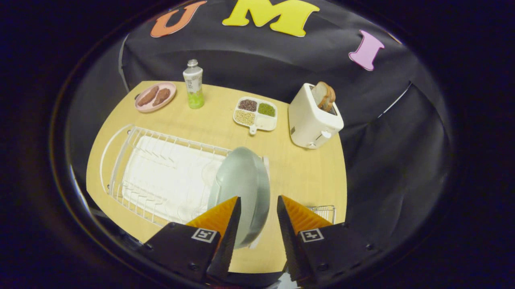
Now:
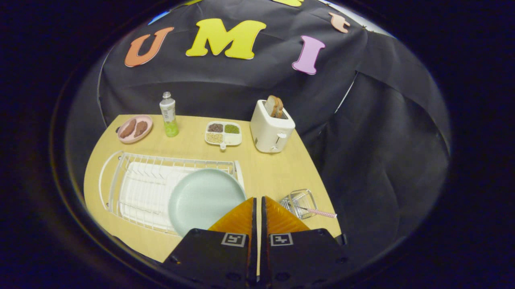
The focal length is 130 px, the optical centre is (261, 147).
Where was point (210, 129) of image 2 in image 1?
[241, 105]
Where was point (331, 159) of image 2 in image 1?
[359, 164]
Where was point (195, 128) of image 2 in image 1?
[224, 102]
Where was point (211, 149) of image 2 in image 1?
[238, 131]
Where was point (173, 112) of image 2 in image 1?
[198, 82]
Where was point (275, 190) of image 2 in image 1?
[298, 194]
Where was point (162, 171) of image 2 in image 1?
[175, 151]
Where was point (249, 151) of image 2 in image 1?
[281, 140]
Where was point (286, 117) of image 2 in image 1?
[335, 112]
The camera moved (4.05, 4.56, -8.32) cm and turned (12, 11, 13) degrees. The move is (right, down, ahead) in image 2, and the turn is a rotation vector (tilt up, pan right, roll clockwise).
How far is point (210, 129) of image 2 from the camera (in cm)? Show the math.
In image 1: (241, 105)
Lens distortion: too large to triangulate
Estimated depth ≈ 56.8 cm
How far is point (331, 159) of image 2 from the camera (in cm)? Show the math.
In image 1: (359, 164)
Lens distortion: too large to triangulate
Estimated depth ≈ 86.1 cm
